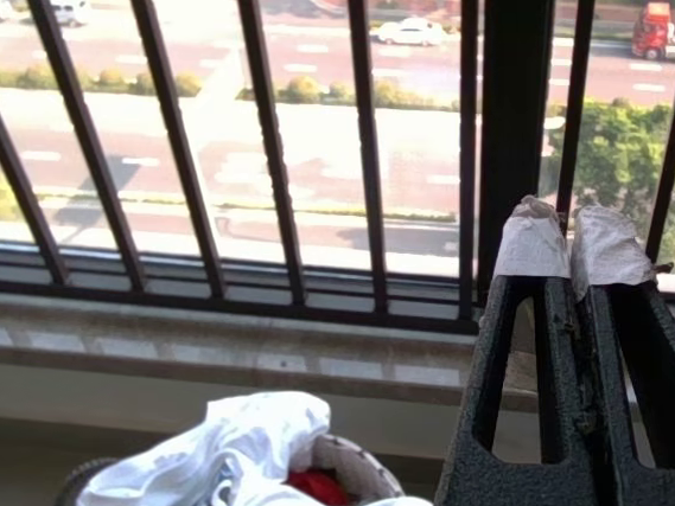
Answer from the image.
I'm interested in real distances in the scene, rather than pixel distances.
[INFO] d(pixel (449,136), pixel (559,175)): 0.157 m
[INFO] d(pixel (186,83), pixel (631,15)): 0.572 m
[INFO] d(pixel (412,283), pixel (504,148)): 0.334 m
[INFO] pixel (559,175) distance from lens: 1.000 m
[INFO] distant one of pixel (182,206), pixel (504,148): pixel (182,206)
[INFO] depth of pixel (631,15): 0.820 m
